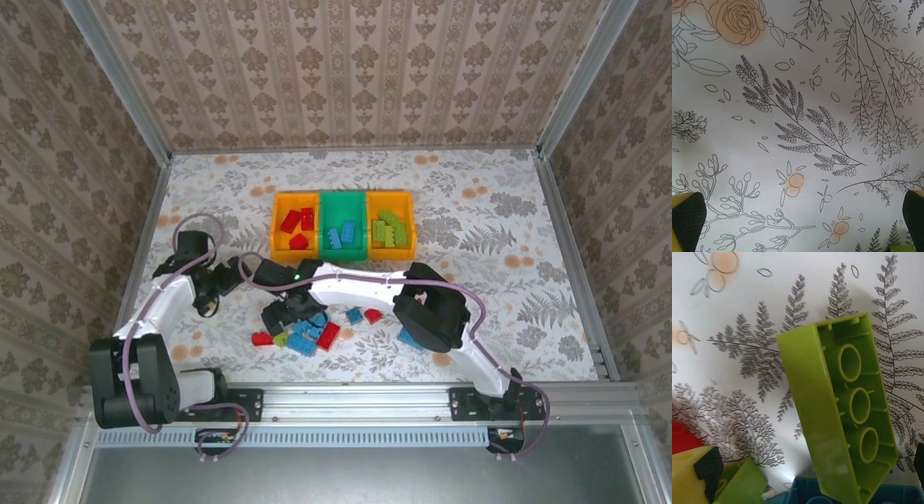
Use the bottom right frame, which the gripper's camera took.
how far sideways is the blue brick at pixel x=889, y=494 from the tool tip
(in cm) It's 3.5 centimeters to the right.
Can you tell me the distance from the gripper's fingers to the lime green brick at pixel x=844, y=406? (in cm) About 3.1 centimeters.
